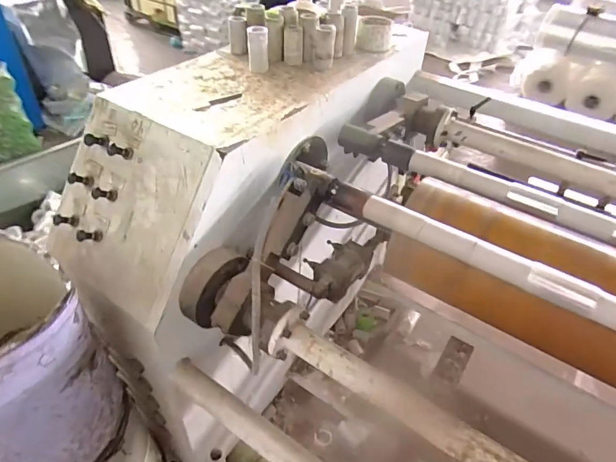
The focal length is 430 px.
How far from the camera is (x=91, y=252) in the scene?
0.77m

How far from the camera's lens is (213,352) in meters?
0.89

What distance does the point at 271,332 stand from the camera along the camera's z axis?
2.239 feet

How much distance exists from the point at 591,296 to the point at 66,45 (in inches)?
110.60

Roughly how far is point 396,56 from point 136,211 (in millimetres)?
688

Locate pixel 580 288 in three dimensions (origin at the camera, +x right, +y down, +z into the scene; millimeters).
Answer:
(362, 77, 571)

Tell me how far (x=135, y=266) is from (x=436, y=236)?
0.50m

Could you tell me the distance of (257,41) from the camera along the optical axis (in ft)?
2.81

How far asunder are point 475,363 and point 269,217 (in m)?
1.18

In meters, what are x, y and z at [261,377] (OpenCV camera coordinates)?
(-0.125, 0.389, 1.143)

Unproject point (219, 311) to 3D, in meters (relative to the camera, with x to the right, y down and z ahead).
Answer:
(-0.144, 0.132, 0.700)

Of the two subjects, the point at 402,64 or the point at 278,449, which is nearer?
the point at 278,449

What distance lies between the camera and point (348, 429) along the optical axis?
4.332ft

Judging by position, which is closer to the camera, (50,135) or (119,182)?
(119,182)

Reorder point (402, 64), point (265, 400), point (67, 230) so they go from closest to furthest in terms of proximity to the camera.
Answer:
1. point (67, 230)
2. point (402, 64)
3. point (265, 400)

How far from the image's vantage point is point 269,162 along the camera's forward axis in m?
0.77

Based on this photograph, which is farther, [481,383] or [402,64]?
[481,383]

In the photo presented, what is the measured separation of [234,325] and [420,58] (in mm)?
884

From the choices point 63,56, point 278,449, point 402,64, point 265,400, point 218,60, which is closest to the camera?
point 278,449

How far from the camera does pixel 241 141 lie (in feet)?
2.27

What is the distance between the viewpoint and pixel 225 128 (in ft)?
2.36

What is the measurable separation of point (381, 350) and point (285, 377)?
1.338 feet

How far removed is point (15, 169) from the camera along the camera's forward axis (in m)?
1.87
